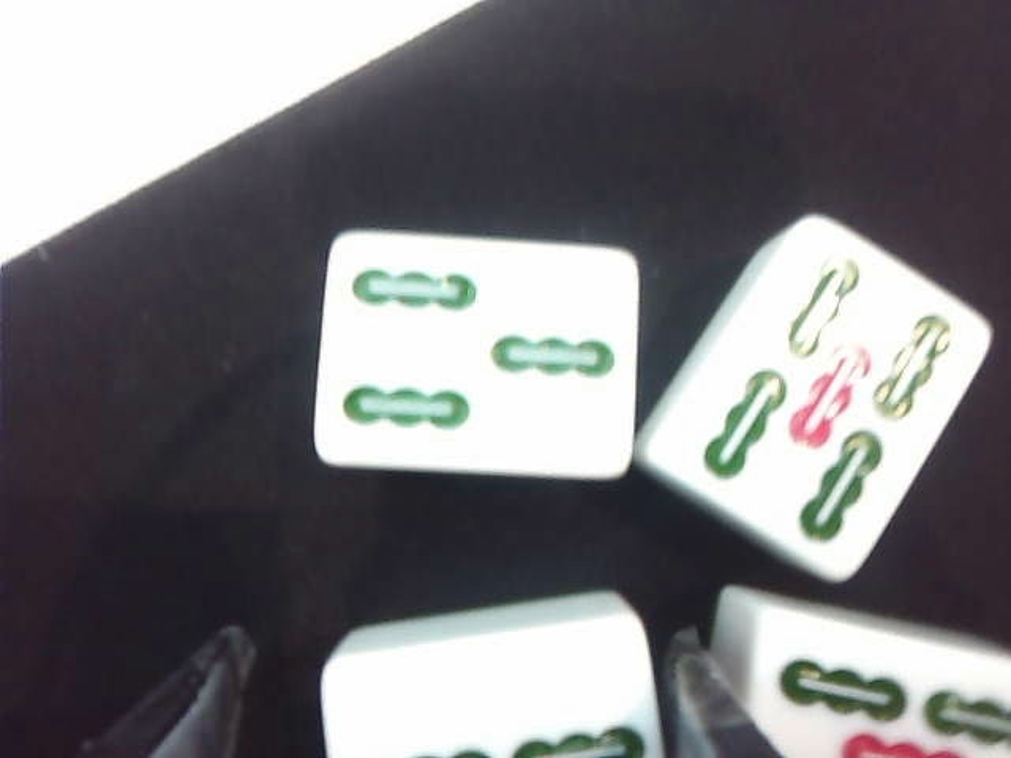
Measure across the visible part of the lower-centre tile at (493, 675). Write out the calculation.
Real span ~ 4.4 cm
Edges: (323, 675), (653, 675)
Span in pixels = 653 - 323 = 330 px
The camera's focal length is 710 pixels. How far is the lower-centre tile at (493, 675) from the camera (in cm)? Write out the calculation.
Distance = focal length * real span / span in pixels = 710 * 4.4 / 330 = 9.5 cm
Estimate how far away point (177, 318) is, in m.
0.121
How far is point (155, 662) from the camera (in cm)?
11.5
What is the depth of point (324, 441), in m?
0.098
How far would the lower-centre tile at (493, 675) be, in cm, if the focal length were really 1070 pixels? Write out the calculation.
Distance = focal length * real span / span in pixels = 1070 * 4.4 / 330 = 14.3 cm
